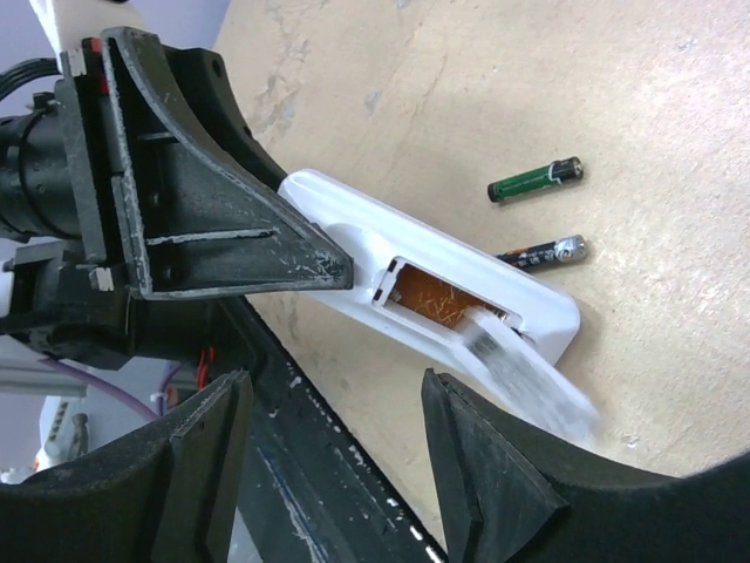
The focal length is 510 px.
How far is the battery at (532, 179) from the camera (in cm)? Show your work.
True size ~ 4.3 cm
Opposite edges: (488, 192), (582, 166)
Size in pixels = sqrt((582 - 488)**2 + (192 - 166)**2) = 98 px
Depth = focal length * true size / size in pixels = 510 * 4.3 / 98 = 22.4 cm
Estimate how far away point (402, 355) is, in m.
0.280
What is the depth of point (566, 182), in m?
0.221
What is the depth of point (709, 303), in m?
0.175
